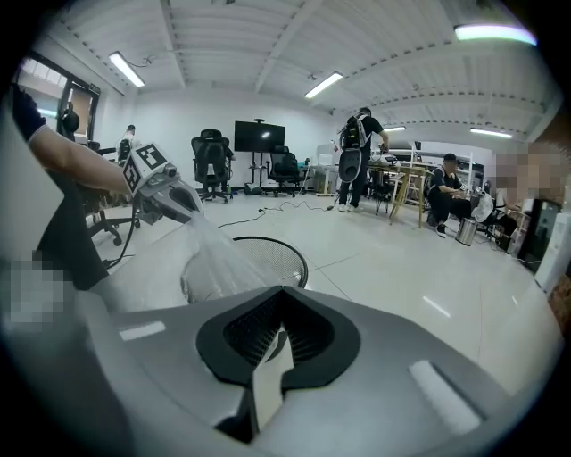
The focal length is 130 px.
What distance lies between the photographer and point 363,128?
4.608ft

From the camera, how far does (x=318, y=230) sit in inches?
45.20

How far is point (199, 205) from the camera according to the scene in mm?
256

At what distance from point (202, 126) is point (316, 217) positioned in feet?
11.302

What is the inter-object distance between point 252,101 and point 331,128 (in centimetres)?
269.0

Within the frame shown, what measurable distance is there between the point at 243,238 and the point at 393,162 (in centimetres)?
189.9

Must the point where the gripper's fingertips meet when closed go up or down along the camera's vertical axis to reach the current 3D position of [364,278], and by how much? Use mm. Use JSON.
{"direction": "down", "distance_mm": 214}

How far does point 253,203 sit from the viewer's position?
2039 mm

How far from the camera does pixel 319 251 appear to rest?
2.669ft

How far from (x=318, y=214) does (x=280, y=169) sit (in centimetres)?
187.8

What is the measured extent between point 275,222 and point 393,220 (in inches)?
65.66

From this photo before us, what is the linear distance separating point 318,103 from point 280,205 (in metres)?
3.621

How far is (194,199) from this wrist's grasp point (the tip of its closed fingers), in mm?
257

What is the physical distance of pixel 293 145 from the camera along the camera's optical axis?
11.866ft

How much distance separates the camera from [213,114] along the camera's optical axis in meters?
2.535

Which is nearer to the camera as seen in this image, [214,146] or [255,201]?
[214,146]

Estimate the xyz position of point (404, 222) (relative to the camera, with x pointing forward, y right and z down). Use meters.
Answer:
(1.548, 1.710, -0.018)

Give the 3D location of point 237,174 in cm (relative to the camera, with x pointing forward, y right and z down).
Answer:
(327.2, -121.7, -128.4)

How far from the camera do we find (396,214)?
6.591ft

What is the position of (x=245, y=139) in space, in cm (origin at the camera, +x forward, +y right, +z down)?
(278.7, -91.0, -197.3)

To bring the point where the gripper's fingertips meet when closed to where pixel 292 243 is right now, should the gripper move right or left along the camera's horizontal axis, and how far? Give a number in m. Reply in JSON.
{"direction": "right", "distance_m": 0.058}

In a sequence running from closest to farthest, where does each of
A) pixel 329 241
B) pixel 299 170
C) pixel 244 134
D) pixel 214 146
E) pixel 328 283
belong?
pixel 328 283 < pixel 329 241 < pixel 214 146 < pixel 244 134 < pixel 299 170

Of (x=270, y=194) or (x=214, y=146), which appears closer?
(x=214, y=146)

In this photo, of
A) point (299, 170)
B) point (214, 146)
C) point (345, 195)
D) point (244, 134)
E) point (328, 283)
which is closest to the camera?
point (328, 283)

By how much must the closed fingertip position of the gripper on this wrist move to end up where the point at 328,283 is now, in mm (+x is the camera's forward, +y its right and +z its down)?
(445, 202, 210)

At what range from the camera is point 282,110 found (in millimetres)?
3138

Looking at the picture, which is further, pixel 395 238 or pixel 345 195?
pixel 345 195
